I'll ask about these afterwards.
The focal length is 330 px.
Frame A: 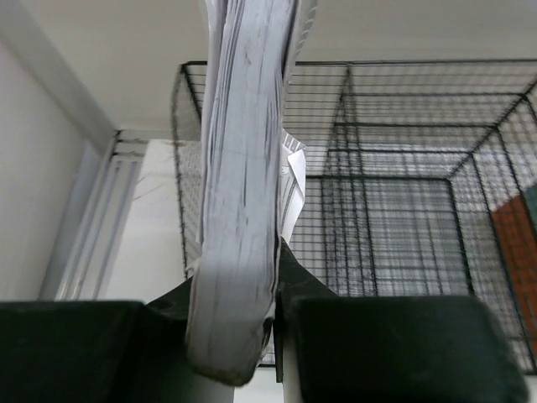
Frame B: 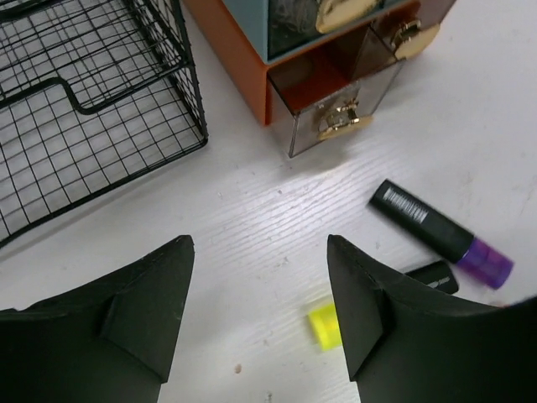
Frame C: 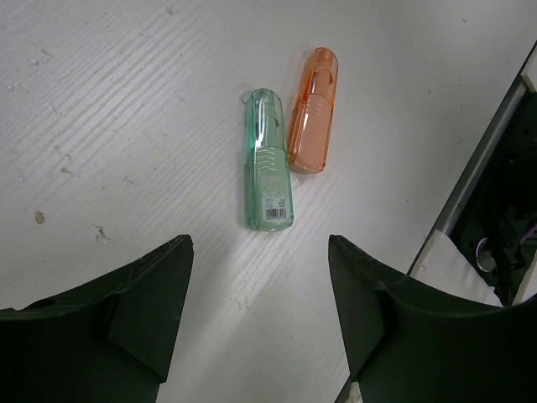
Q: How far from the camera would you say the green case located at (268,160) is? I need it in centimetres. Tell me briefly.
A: 19.2 cm from the camera.
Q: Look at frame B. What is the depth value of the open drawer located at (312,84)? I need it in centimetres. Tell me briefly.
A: Approximately 26.9 cm.
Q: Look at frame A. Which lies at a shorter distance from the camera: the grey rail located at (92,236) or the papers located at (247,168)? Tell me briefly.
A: The papers.
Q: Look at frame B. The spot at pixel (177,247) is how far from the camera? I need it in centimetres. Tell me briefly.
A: Close to 12.7 cm.
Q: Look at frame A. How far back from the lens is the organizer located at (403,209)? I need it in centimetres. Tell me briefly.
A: About 54.2 cm.
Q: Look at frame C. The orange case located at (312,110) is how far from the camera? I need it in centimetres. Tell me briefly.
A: Estimated at 20.7 cm.
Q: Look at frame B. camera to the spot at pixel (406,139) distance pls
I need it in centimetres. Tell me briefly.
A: Roughly 26.4 cm from the viewpoint.
